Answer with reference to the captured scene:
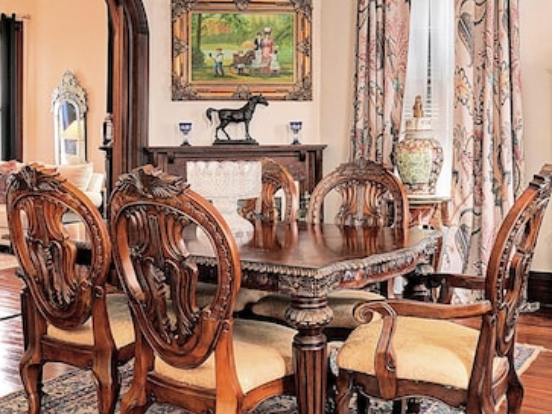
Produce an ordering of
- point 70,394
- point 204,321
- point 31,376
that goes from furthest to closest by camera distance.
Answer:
point 70,394, point 31,376, point 204,321

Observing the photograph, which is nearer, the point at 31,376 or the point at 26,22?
the point at 31,376

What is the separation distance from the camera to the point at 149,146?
5.41 meters

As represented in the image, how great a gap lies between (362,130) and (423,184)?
79 cm

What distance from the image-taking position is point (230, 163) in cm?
549

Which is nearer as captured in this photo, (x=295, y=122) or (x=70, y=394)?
(x=70, y=394)

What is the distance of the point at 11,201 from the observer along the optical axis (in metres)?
2.45

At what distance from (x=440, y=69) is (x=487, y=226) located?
1.24m

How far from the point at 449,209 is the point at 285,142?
1.48m

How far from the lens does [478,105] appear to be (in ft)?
15.9

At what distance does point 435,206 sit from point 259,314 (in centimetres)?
212

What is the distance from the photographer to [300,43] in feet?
18.4

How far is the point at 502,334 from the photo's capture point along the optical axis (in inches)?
85.0

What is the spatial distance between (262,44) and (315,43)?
0.45 m

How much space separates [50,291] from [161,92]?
325 cm

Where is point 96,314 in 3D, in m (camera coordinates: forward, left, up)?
(2.39, 0.62, -0.37)

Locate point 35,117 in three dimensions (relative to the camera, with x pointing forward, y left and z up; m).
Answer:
(8.76, 3.09, 1.15)

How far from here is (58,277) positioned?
8.13 ft

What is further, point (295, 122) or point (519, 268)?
point (295, 122)

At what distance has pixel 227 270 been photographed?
197 centimetres

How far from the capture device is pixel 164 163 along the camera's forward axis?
542 centimetres

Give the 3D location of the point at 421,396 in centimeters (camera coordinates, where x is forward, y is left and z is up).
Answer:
(212, -45, -58)

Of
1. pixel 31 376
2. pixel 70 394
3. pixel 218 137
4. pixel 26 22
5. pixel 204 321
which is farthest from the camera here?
pixel 26 22
